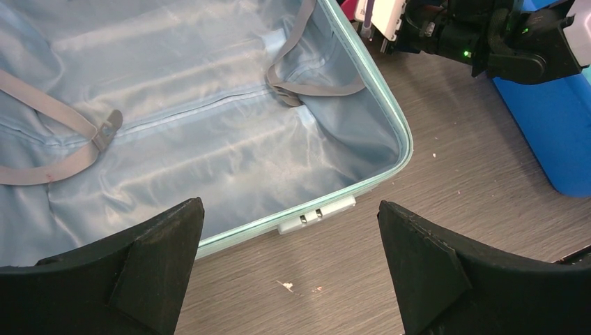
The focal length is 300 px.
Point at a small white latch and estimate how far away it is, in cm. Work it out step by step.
Pixel: (339, 206)
Endpoints: (278, 230), (354, 200)
Size in pixels = sqrt((354 - 278)^2 + (230 - 200)^2) = 82 px
Real size: about 8.2 cm
Depth = focal length * real size / size in pixels = 300 * 8.2 / 82 = 30.0 cm
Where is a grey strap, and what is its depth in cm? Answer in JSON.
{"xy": [288, 90], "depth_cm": 42.2}
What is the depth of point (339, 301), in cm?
36.1
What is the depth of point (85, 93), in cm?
40.6
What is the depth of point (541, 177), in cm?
43.7
